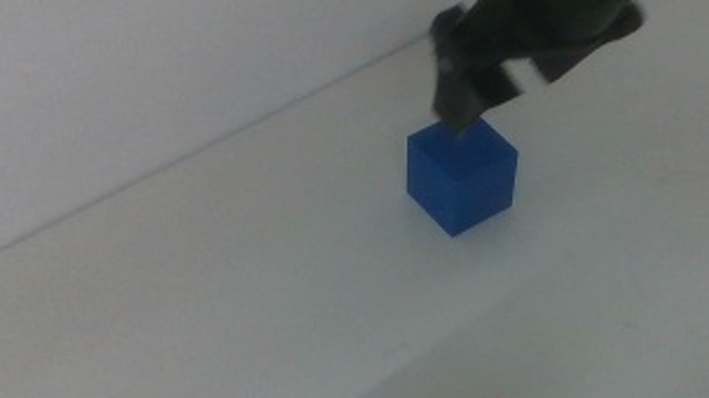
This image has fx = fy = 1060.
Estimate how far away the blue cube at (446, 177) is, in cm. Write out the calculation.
Physical size: about 7.1 cm
Opposite edges: (408, 177), (513, 177)
Size in the image = 513 - 408 = 105 px
Depth = focal length * physical size / size in the image = 1060 * 7.1 / 105 = 71.7 cm
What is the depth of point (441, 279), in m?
0.69
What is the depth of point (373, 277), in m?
0.68
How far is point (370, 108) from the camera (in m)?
0.78
